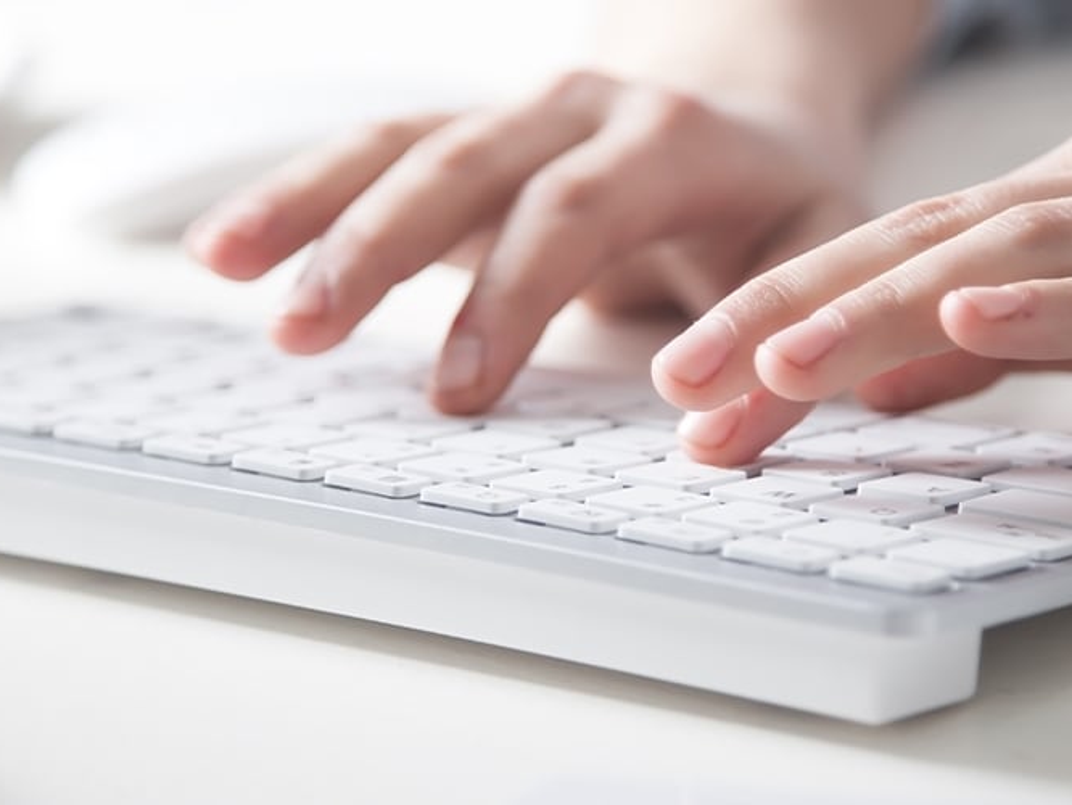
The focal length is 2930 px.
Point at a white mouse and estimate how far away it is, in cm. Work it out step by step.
Pixel: (198, 147)
Edge pixels: (16, 197), (475, 94)
Span in the image = sqrt((475 - 16)**2 + (197 - 94)**2) = 470 px
Physical span ~ 10.5 cm
Distance from the camera = focal length * physical span / span in the image = 2930 * 10.5 / 470 = 65.5 cm
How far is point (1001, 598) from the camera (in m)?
0.357
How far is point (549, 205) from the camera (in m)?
0.502
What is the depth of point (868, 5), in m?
0.707
